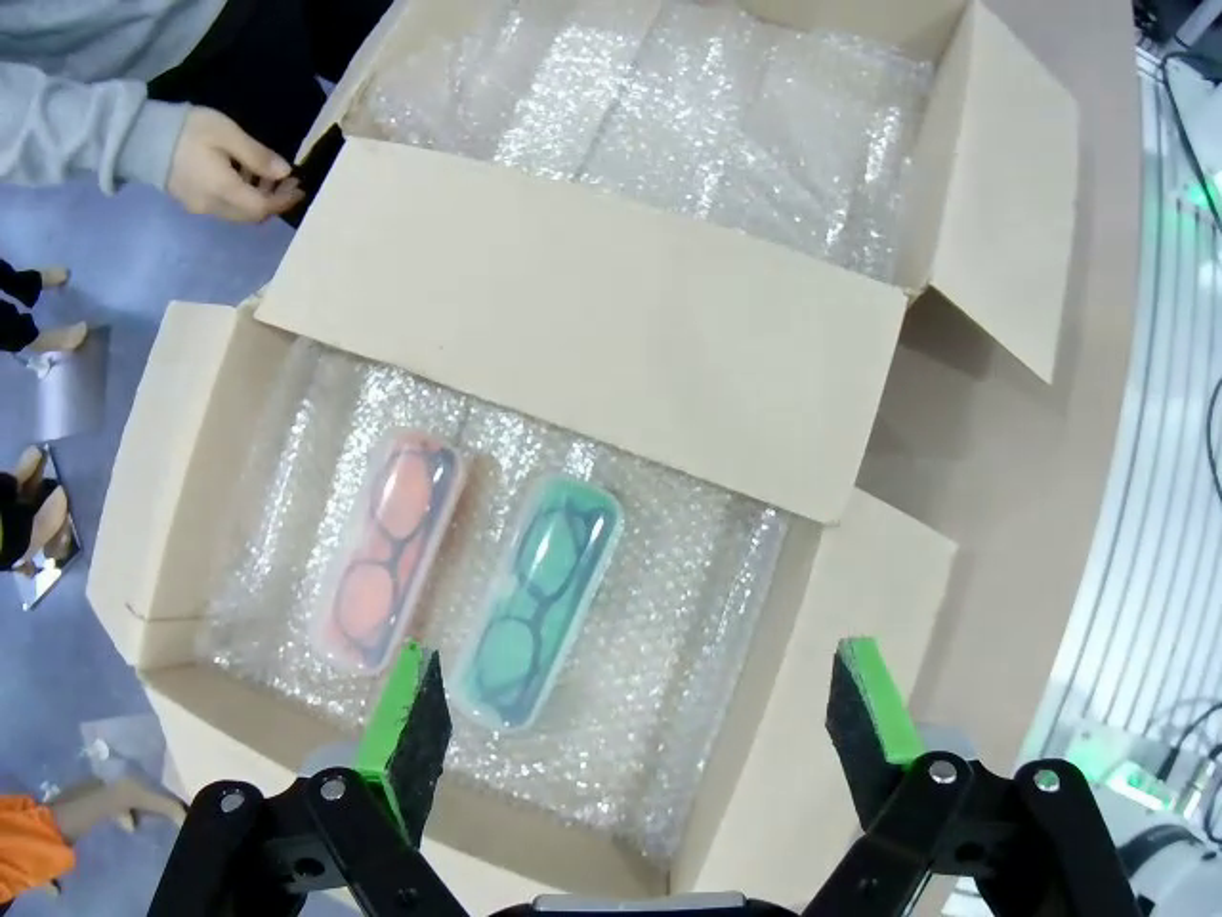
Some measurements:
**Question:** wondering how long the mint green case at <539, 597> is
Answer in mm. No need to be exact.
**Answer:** 161 millimeters.

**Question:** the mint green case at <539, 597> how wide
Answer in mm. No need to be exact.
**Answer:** 54 millimeters.

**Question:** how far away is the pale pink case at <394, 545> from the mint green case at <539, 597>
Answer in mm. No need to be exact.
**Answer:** 111 millimeters.

